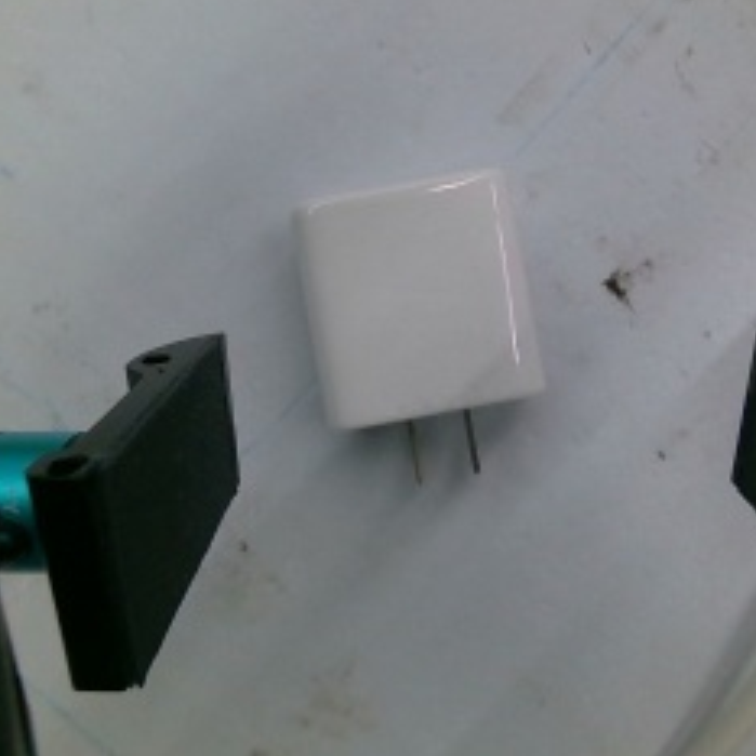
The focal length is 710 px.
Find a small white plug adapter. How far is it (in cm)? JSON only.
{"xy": [420, 296], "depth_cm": 14.4}
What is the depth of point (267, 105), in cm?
17.0
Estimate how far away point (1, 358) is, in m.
0.17
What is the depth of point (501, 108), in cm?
17.2
